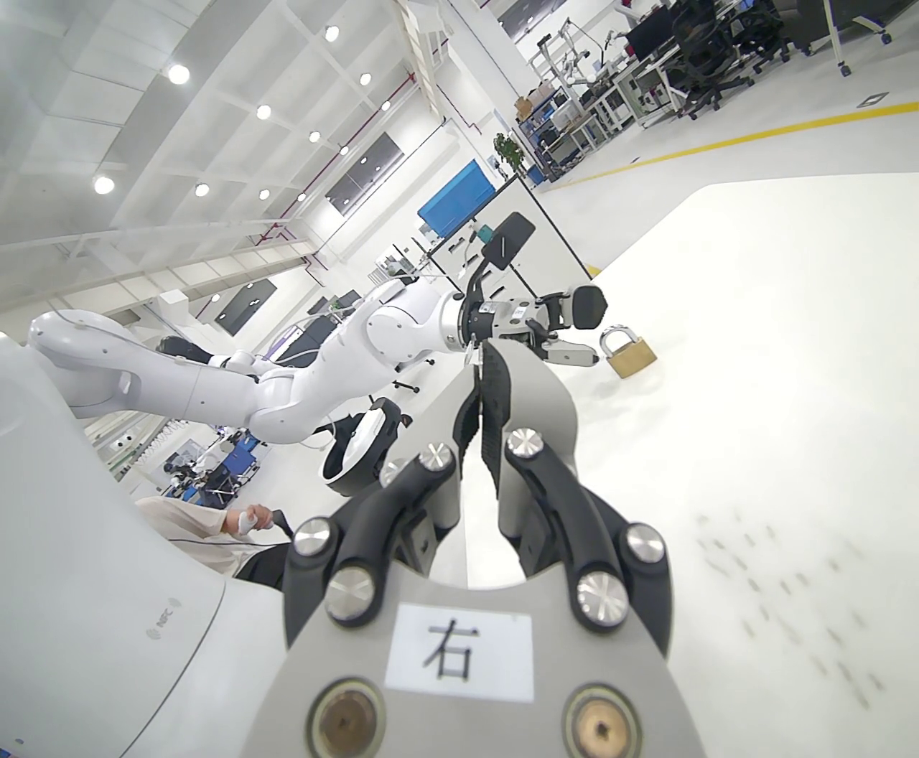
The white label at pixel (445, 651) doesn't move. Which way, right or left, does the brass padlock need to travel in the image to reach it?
left
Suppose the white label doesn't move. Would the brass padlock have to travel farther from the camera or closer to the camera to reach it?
closer
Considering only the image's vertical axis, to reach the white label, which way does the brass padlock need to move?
down
